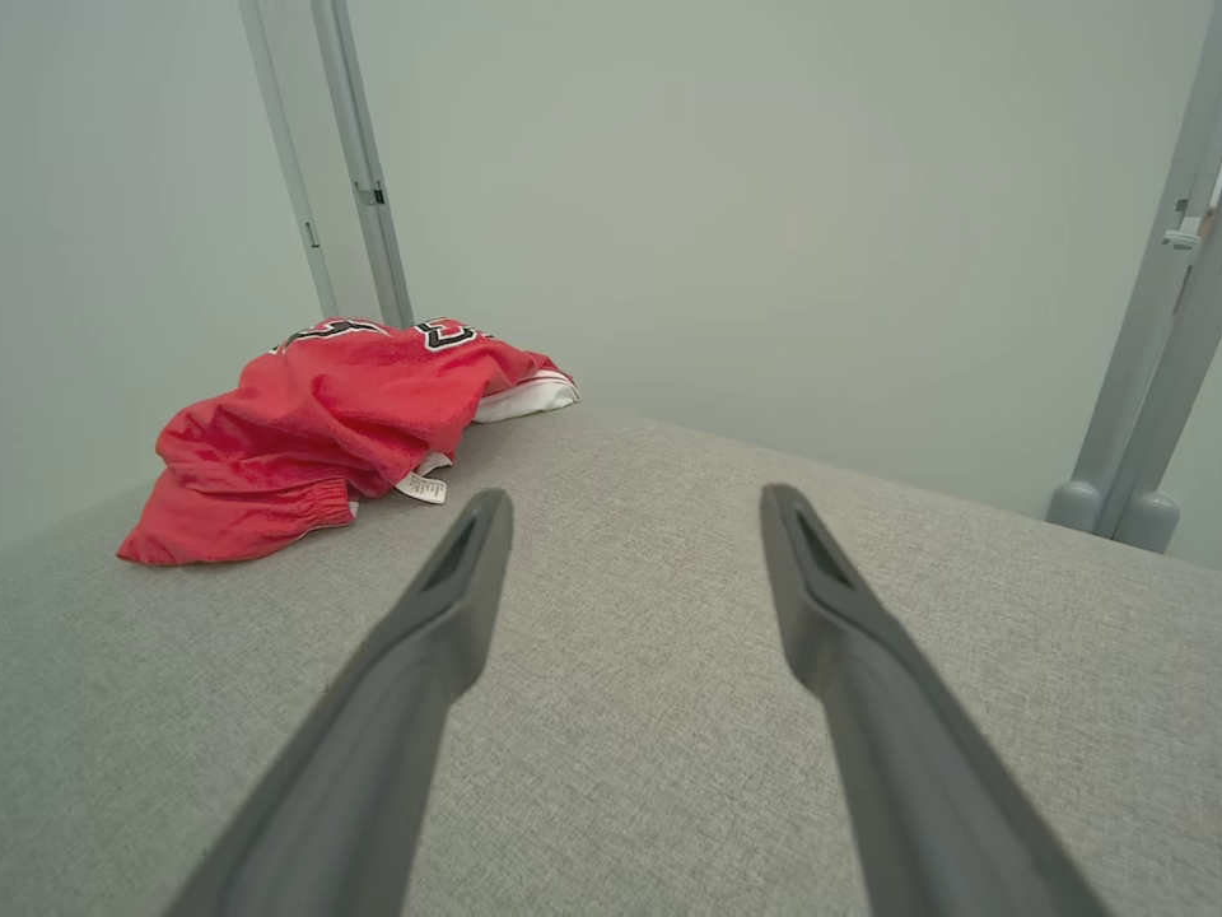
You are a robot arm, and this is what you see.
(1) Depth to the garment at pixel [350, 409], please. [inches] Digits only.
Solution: 13.5
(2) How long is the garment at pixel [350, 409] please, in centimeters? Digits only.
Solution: 23.9
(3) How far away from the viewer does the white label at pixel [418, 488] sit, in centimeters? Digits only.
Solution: 37.2
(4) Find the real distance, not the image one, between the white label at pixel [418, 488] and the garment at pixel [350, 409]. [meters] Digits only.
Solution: 0.060
